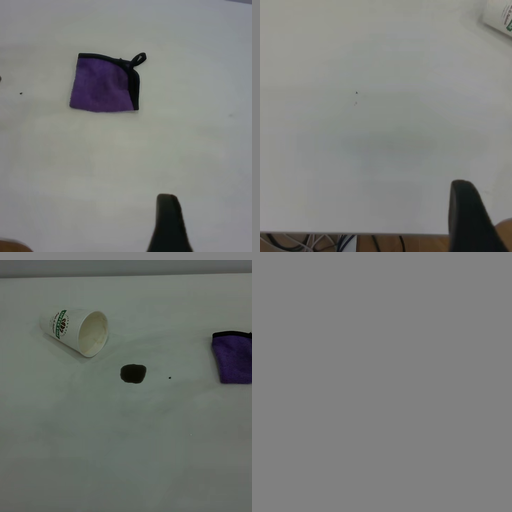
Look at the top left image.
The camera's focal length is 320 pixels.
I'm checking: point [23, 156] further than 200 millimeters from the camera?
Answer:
yes
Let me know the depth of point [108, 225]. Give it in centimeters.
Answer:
46 centimeters
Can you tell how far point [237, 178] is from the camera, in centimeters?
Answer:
51 centimeters
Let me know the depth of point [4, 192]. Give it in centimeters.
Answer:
47 centimeters
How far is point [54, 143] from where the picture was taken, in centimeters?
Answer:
52 centimeters
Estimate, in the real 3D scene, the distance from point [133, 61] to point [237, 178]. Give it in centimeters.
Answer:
28 centimeters
